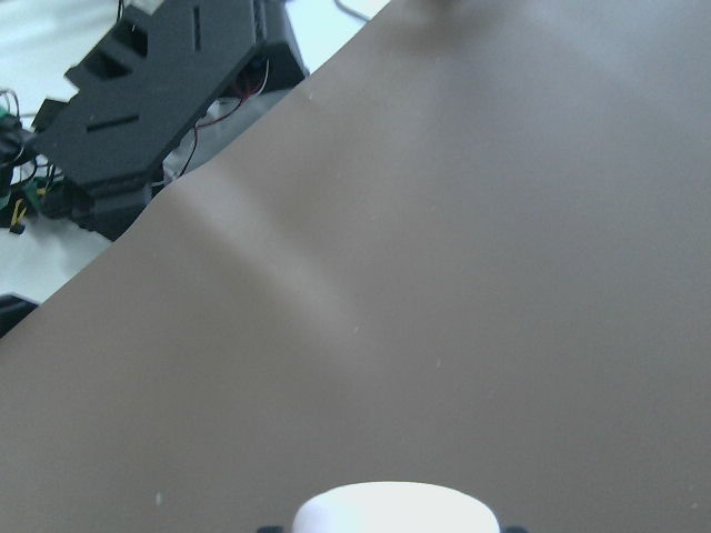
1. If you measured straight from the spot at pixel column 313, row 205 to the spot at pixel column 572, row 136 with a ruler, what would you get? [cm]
21.6 centimeters
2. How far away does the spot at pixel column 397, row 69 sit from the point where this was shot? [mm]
454 millimeters
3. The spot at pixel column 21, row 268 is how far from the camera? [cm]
56.5 centimeters
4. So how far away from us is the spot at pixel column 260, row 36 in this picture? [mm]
465 millimeters
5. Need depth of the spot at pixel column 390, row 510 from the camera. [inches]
5.7 inches
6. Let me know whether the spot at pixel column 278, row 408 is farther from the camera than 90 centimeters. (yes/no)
no
